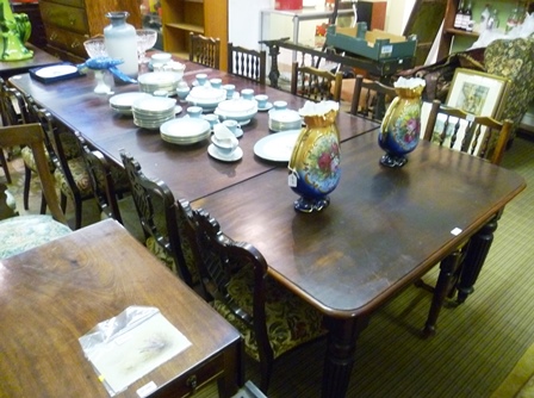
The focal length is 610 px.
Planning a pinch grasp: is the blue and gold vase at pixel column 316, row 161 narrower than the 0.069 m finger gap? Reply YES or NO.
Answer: NO
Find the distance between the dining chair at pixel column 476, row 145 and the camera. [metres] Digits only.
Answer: 2.62
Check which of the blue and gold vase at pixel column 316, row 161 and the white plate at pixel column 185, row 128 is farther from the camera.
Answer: white plate
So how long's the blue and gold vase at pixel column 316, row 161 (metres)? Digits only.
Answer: 0.36
